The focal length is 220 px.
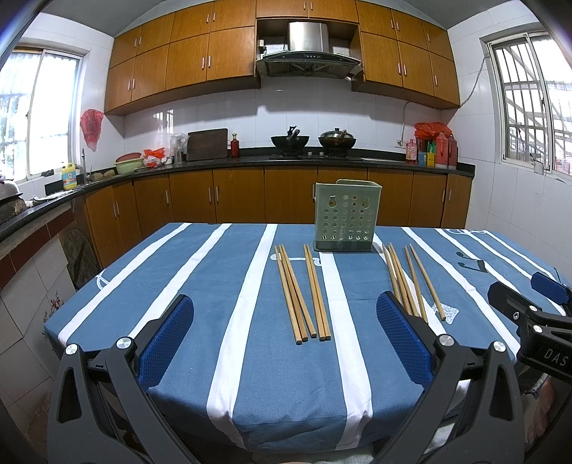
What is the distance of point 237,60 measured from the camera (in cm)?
136.2

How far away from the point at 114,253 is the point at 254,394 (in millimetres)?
1668

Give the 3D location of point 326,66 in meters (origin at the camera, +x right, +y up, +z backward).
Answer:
(0.345, 1.393, -1.458)

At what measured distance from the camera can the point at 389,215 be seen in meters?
1.623

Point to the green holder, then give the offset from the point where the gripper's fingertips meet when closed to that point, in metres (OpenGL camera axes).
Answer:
(345,216), offset (0.120, 0.065, -0.299)

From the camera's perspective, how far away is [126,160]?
65.26 inches

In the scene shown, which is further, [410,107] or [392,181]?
[410,107]

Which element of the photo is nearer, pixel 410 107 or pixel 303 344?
pixel 303 344

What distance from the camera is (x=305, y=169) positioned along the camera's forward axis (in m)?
1.504

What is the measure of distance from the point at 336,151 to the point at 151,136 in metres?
1.901

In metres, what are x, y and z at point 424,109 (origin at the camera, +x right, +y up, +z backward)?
(1.516, 1.337, -1.776)

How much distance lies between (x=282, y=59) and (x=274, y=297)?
174.8cm

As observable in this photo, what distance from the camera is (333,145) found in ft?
5.418

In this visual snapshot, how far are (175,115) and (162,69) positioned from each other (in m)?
0.558

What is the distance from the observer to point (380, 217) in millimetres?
1632

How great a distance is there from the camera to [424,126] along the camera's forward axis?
175.7 cm

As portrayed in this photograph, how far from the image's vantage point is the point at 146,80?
1362 millimetres

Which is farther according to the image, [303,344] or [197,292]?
[197,292]
